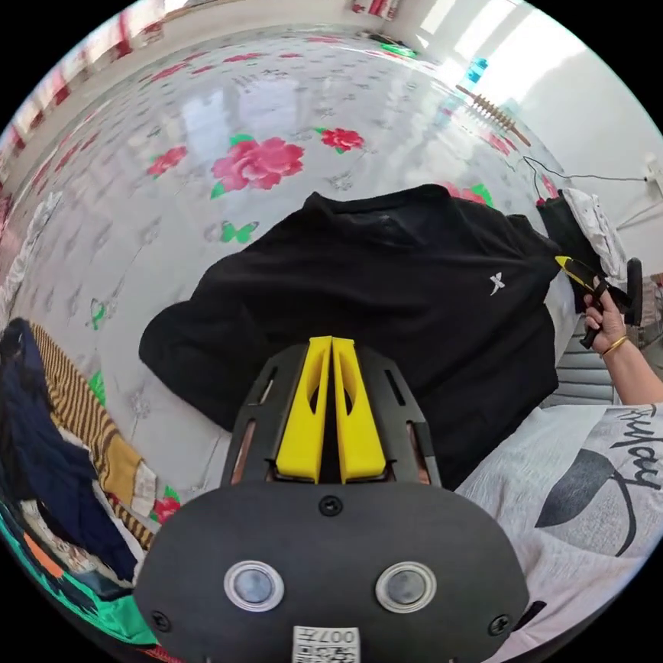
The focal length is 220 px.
i need the depth for the spot at column 400, row 333 26.8 centimetres
What distance separates the spot at column 400, row 333 from the spot at column 454, row 205? 25.6 centimetres
Work out whether the spot at column 219, row 335 or the spot at column 502, row 356 is the more distant one. The spot at column 502, row 356
what is the distance from camera to the spot at column 499, row 205 minus the distance to the spot at column 176, row 189 10.2 centimetres
Estimate depth: the spot at column 454, row 205. 30.2 centimetres
If I'm looking through this camera, how far away is the spot at column 240, row 242? 26.0 centimetres
